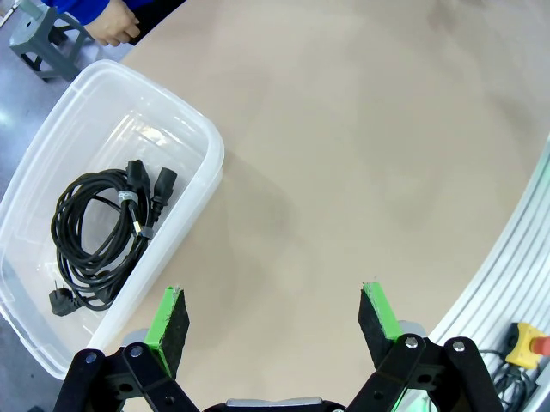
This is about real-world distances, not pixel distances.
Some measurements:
Question: Now find how far the point at 424,253 is from the point at 492,162.
Answer: 173 millimeters

Question: How far does the point at 492,162 lie from the point of view of this shot?
Answer: 363 millimeters

Question: What's the range from the camera to the point at 402,135?
Answer: 374 millimeters

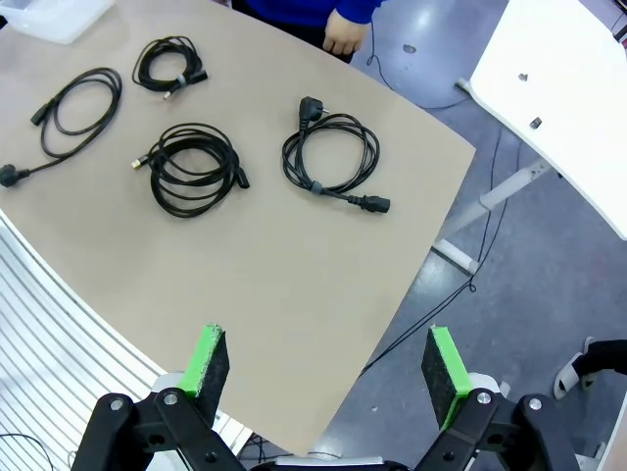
Question: Now find how far the point at 65,250 is from the point at 534,35.
Answer: 1262 millimeters

Question: How far does the point at 191,303 lie from the point of view of this shot?
Answer: 460 millimeters

Question: What's the range from the camera to the point at 500,291?
Answer: 1502 millimeters

